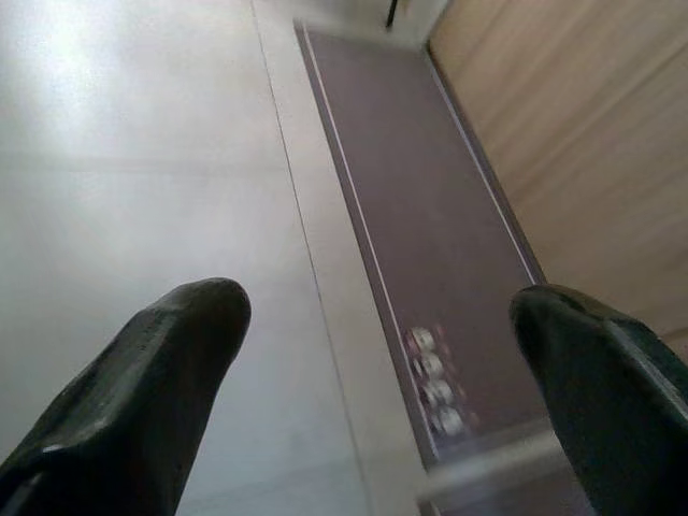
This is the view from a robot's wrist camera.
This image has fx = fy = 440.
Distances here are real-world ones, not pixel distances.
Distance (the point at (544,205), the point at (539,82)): 11.2 inches
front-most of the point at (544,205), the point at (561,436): the point at (561,436)
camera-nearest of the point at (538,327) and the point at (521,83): the point at (538,327)
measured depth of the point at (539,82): 39.2 inches
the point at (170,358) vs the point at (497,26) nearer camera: the point at (170,358)
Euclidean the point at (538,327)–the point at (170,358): 2.8 inches
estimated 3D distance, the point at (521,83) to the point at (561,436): 44.2 inches
